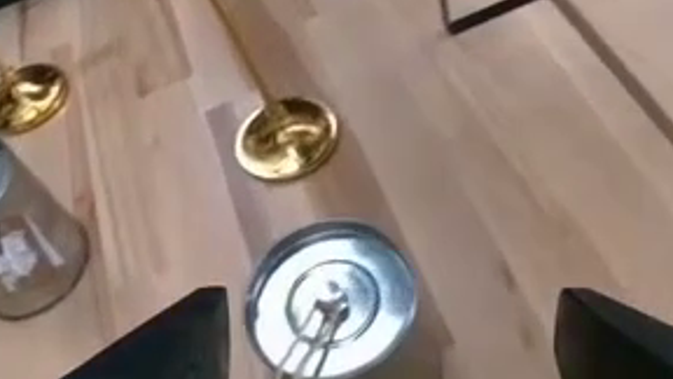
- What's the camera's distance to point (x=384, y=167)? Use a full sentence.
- Measured from the camera, point (x=384, y=167) is 465 millimetres away.
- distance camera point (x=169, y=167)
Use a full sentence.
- The camera sees point (x=169, y=167) at a depth of 507 millimetres.
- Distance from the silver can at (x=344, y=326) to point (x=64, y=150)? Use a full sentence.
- The distance of point (x=64, y=150) from the silver can at (x=344, y=326) is about 314 millimetres.
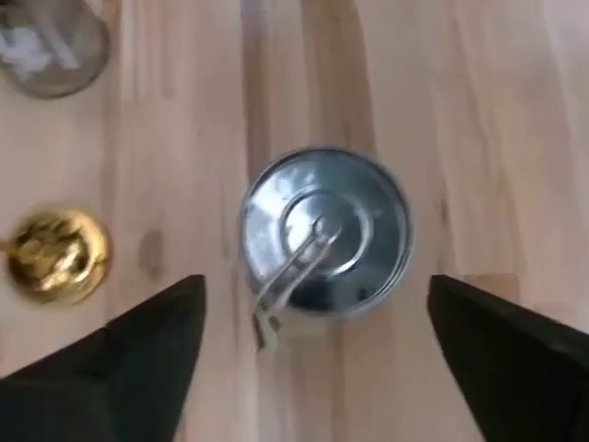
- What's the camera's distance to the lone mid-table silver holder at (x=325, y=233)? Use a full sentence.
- Measured from the camera, the lone mid-table silver holder at (x=325, y=233) is 172 millimetres away.
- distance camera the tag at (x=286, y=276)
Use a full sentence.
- The camera sees the tag at (x=286, y=276) at a depth of 169 millimetres.
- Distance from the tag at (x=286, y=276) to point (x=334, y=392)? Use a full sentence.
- The distance of point (x=334, y=392) from the tag at (x=286, y=276) is about 114 millimetres.
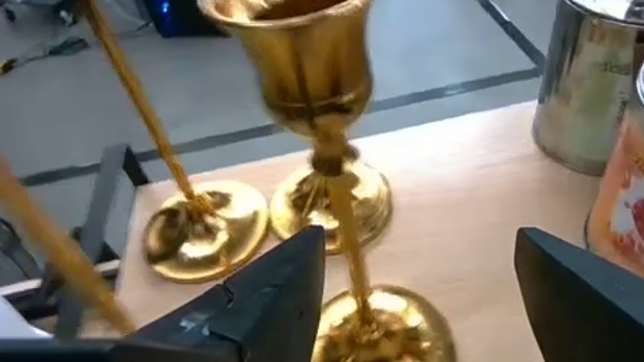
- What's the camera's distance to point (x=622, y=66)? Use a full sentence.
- Measured from the camera, point (x=622, y=66) is 199 millimetres away.
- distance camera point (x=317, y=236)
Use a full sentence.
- The camera sees point (x=317, y=236) at a depth of 99 millimetres.
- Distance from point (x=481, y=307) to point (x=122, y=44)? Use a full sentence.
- The distance of point (x=122, y=44) from point (x=481, y=307) is about 3225 millimetres.
